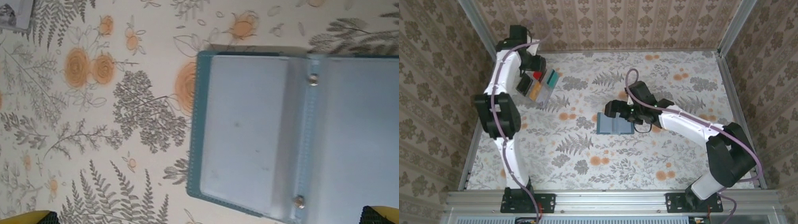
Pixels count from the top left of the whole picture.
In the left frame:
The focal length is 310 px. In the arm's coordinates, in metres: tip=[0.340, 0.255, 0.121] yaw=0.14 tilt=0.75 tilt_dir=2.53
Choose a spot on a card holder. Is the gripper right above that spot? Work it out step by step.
Card holder: at (251, 138)
Going straight down, the gripper lands at: (306, 172)
Error right in the picture: about -0.033 m
Error up in the picture: about 0.020 m
Picture right, in the arm's axes = (cos(yaw), sin(yaw)) = (cos(0.14), sin(0.14)) = (0.990, 0.140)
Picture up, in the arm's axes = (-sin(yaw), cos(yaw)) = (-0.140, 0.990)
Move = error right * picture right + error up * picture up = -0.033 * (0.990, 0.140) + 0.020 * (-0.140, 0.990) = (-0.035, 0.015) m
Target = tip + move = (0.340, 0.255) + (-0.035, 0.015) = (0.305, 0.270) m
Distance to move = sqrt((-0.035)^2 + 0.015^2) = 0.038 m
Lined up (within 0.02 m)? 0.038 >= 0.02, so no
